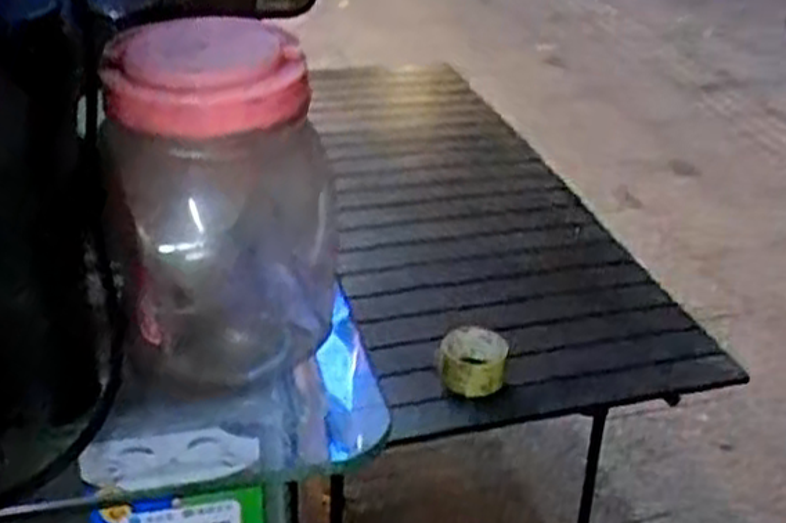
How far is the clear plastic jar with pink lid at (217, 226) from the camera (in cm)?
54.7
